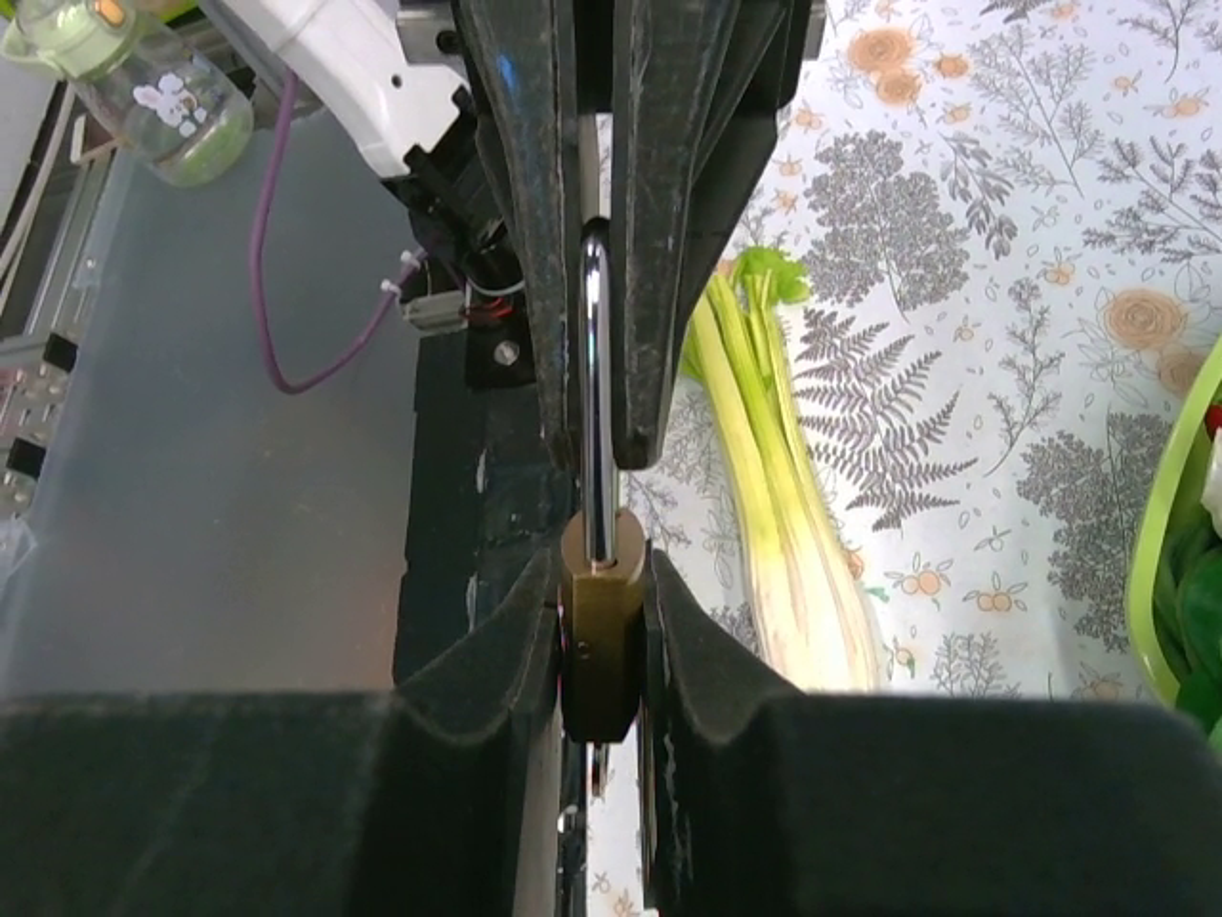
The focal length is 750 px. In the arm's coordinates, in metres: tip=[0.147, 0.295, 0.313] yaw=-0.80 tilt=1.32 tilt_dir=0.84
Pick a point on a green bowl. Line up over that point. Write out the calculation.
Green bowl: pixel (1173, 507)
Where the gripper would land: (762, 726)
Offset right in the image ≈ 0.190 m
Offset up in the image ≈ 0.075 m
Image right, in the arm's axes = (cos(yaw), sin(yaw)) = (cos(-0.80), sin(-0.80)) = (0.697, -0.717)
Image up, in the arm's axes = (-sin(yaw), cos(yaw)) = (0.717, 0.697)
Move = offset right × image right + offset up × image up = 0.190 × (0.697, -0.717) + 0.075 × (0.717, 0.697) = (0.186, -0.084) m
Goal = tip + move = (0.147, 0.295) + (0.186, -0.084) = (0.333, 0.211) m
Length of the move = √(0.186² + (-0.084)²) = 0.204 m
Lined up to begin with (within 0.02 m)? 0.204 ≥ 0.02, so no
